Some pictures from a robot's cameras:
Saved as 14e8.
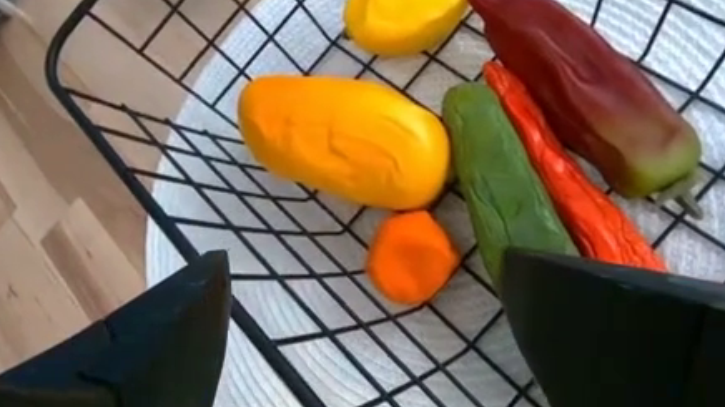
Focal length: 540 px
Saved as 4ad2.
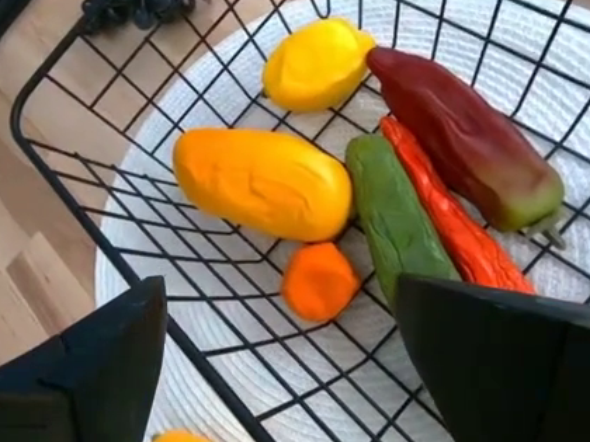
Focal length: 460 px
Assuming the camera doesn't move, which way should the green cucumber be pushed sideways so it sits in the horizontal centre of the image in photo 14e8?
Left.
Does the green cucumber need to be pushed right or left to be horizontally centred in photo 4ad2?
Left.
